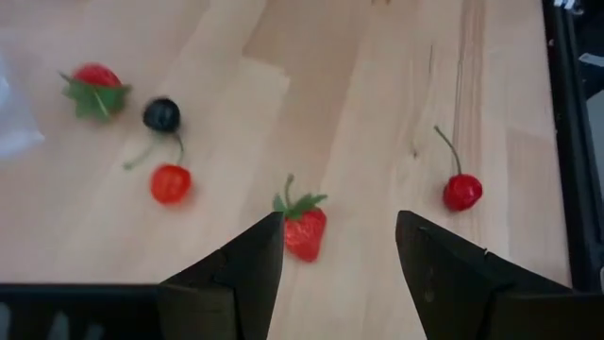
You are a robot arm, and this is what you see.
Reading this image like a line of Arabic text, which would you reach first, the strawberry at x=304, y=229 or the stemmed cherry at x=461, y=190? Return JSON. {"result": "the stemmed cherry"}
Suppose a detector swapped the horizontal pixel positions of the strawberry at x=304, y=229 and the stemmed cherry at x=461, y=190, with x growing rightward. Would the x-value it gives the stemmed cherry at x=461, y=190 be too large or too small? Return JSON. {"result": "too small"}
